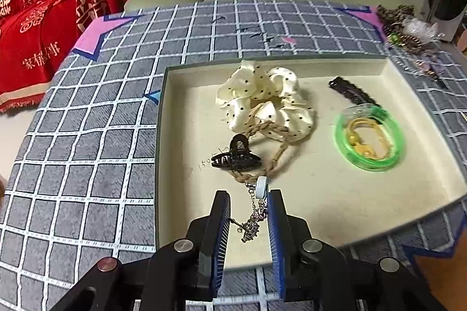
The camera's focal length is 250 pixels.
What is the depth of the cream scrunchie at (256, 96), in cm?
25.5
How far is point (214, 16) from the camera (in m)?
0.415
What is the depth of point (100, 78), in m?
0.309
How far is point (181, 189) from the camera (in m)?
0.211
